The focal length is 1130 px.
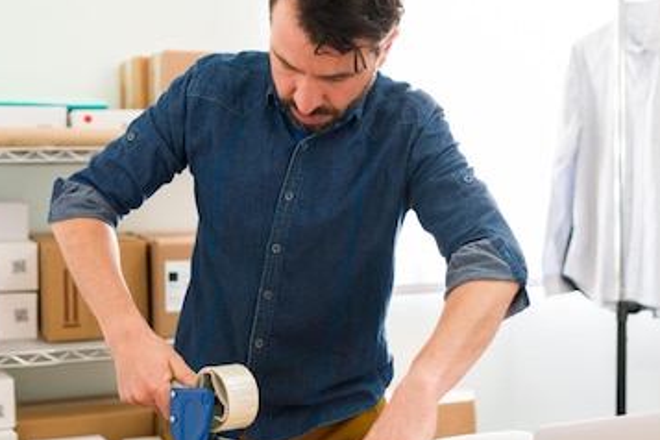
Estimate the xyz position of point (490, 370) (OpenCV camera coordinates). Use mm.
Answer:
(552, 517, 3853)

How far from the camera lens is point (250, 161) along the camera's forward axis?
1706 millimetres

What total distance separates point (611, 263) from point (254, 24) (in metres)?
1.29

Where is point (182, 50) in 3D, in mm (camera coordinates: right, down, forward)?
(-403, -462, 3138)

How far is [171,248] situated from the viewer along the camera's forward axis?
290cm

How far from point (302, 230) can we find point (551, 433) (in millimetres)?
485

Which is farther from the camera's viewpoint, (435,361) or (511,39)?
(511,39)

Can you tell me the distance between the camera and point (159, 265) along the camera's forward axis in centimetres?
291

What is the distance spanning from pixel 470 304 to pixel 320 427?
35 centimetres

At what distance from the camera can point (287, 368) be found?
1692mm

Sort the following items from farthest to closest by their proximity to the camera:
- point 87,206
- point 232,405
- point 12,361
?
1. point 12,361
2. point 87,206
3. point 232,405

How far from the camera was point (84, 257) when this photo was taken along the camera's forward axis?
1.62 m

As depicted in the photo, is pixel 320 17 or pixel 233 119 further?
pixel 233 119

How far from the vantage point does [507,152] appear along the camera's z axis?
3759 millimetres

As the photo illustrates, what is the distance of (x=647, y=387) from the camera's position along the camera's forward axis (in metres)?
4.06

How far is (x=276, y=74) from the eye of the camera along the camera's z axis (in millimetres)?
1581

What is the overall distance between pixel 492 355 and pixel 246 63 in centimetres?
231

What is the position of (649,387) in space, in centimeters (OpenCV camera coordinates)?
(116, 61, 406)

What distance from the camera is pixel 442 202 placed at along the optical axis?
1.64m

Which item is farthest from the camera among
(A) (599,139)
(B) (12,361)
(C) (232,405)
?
(A) (599,139)

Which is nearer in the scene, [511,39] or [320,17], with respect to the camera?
[320,17]

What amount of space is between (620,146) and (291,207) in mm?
1846

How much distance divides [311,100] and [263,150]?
0.18 meters
